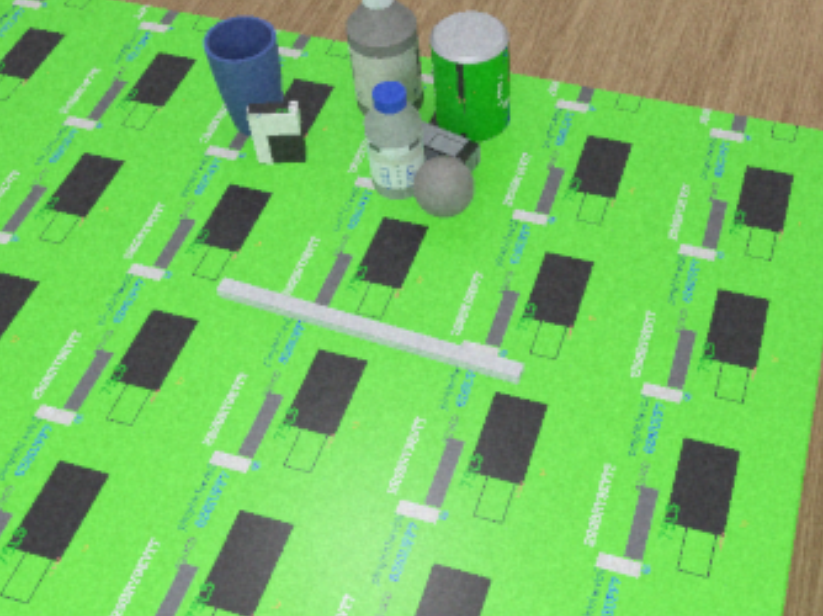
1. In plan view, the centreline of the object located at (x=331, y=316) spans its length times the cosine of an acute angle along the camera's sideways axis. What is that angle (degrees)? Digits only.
23
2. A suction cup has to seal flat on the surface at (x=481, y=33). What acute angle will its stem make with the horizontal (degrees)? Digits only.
90
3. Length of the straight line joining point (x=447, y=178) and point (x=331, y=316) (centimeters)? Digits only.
16
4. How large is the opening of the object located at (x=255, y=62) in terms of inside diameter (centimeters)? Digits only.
6
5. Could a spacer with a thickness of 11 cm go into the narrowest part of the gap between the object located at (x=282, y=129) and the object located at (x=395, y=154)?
no
